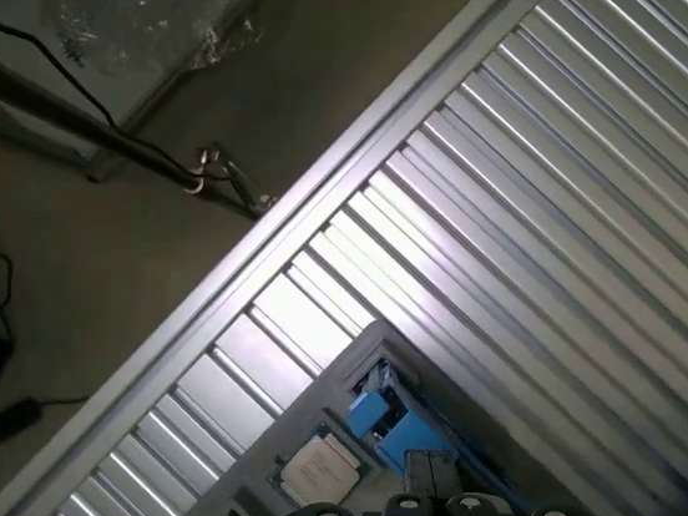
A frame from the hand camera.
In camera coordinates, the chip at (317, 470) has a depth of 31.9 cm.
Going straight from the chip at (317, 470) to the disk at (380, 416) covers 16.2 cm.
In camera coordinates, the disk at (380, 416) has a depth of 18.3 cm.
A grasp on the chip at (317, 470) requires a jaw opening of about 4.9 cm.
